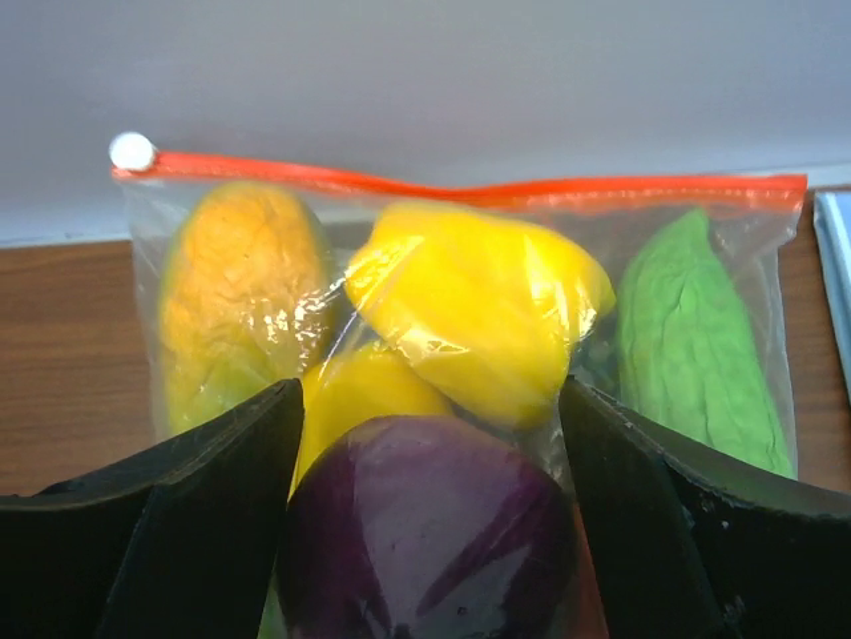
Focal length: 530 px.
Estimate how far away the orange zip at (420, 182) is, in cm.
23.0
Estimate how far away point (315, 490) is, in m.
0.116
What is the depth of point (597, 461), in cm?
11.7
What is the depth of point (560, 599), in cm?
10.9
